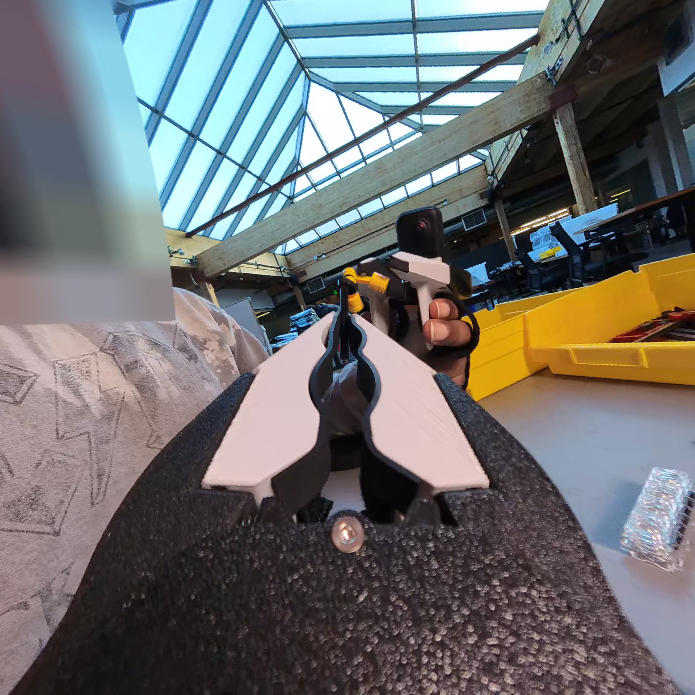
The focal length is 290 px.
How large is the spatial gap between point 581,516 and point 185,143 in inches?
248.75

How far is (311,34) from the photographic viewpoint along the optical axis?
4504 mm

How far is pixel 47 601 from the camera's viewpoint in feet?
0.513

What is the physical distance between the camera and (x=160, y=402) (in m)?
0.257

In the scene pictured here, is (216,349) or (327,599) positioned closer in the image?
(327,599)

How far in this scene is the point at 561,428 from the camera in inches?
12.17

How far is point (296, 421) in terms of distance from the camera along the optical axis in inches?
3.10

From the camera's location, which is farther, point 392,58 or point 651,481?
point 392,58

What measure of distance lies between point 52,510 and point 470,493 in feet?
0.774

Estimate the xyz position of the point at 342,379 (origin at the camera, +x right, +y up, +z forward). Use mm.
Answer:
(-6, -39, 350)

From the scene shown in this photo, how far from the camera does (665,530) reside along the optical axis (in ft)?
0.517

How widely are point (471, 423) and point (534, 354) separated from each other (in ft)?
1.468

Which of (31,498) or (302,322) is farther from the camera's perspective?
(302,322)

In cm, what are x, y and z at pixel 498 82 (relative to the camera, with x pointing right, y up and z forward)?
(258.3, 453.7, 499.6)

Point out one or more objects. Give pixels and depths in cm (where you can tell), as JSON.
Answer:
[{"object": "yellow connector", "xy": [378, 283], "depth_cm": 16.6}, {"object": "clear plastic packet", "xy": [658, 519]}]

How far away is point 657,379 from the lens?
1.052 ft

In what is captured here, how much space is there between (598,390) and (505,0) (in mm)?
6247

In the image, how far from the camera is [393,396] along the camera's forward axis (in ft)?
0.286
